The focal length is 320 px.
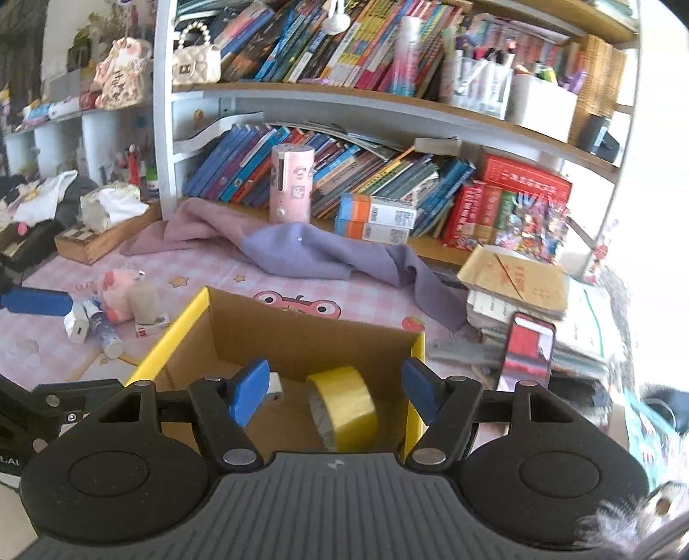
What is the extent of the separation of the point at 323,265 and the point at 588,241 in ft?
1.793

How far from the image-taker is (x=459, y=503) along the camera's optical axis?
0.040 meters

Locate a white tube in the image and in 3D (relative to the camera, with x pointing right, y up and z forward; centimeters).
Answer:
(103, 329), at (-32.0, -5.9, 36.1)

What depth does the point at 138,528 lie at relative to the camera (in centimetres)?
3.2

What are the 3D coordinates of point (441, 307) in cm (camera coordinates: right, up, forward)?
(18.6, -3.5, 53.6)

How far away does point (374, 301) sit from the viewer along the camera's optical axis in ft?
1.780

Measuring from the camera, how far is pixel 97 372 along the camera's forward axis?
1.125ft

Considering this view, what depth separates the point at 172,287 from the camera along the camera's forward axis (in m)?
0.512

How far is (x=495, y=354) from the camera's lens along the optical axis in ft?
1.351

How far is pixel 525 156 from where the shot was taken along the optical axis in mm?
667

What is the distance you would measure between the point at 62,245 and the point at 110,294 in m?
0.328

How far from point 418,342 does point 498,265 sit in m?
0.284

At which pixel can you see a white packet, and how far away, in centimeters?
[77,325], 36.3 centimeters

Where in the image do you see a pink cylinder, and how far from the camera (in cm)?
(290,185), 58.3 cm

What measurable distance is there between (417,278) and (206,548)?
0.530 m

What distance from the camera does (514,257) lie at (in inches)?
19.90

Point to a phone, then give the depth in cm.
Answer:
(529, 349), 37.4 cm

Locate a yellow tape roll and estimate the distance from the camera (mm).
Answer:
(344, 405), 279 mm

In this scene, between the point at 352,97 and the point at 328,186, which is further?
the point at 328,186

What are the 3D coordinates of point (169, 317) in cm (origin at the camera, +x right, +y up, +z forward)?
(-25.4, -4.7, 45.3)

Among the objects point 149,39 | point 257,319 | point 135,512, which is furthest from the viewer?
point 149,39

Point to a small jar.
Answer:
(144, 301)

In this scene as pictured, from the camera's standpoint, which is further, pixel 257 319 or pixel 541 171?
pixel 541 171
